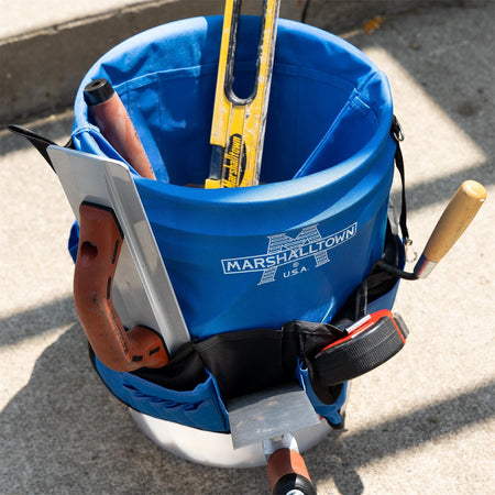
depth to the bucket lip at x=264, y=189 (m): 1.04
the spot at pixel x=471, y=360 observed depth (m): 1.43
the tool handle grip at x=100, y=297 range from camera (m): 1.03
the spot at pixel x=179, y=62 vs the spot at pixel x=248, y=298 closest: spot at pixel x=248, y=298
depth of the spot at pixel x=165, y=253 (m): 1.08
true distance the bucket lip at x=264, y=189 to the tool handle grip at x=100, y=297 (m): 0.19
